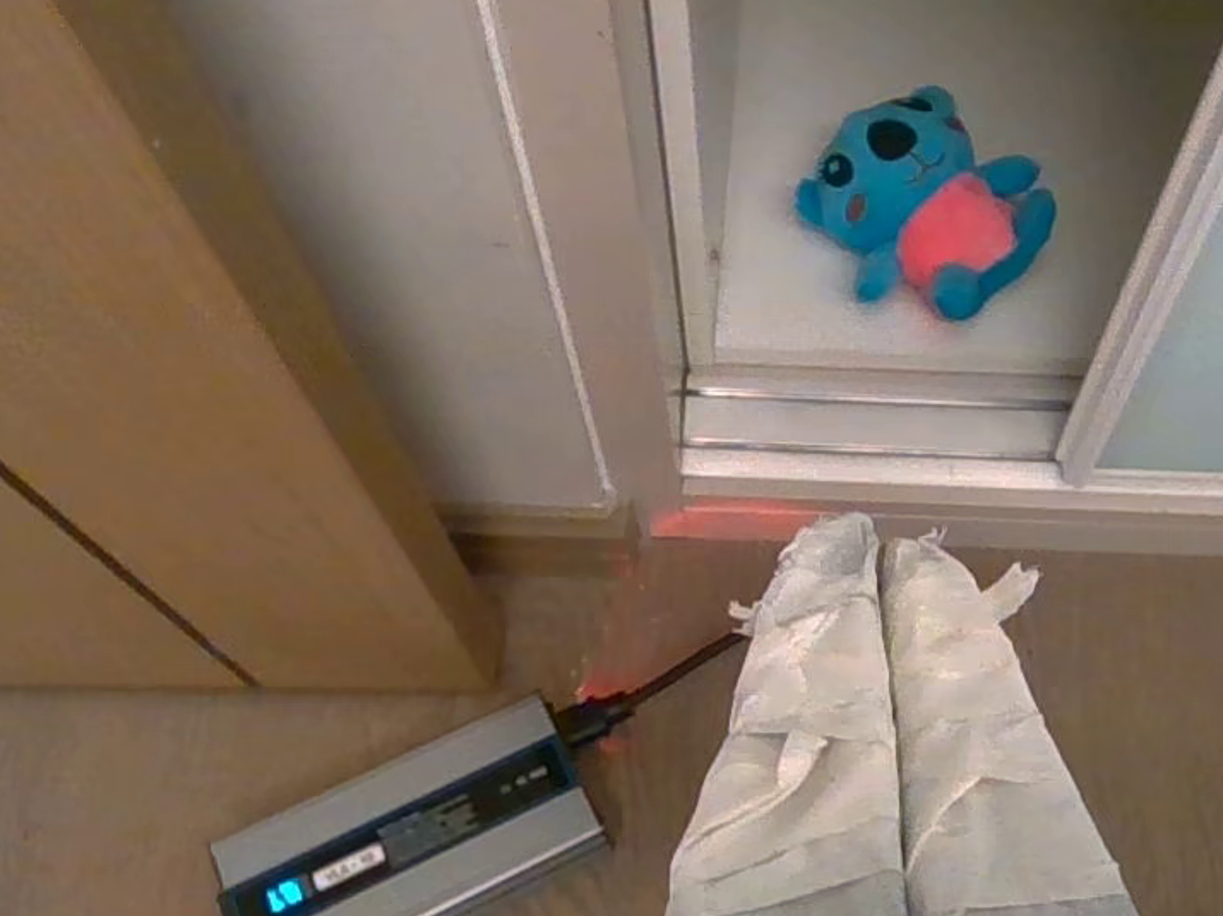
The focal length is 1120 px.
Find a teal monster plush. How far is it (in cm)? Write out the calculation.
Pixel: (944, 225)
Opposite edges: (834, 139), (1008, 281)
Apparent span = sqrt((1008 - 834)^2 + (281 - 139)^2) = 225 px
Physical span: about 16.0 cm
Depth = focal length * physical span / apparent span = 1120 * 16.0 / 225 = 79.6 cm
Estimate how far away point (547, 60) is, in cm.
45.4
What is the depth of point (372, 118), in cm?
47.2
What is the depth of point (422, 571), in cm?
60.2
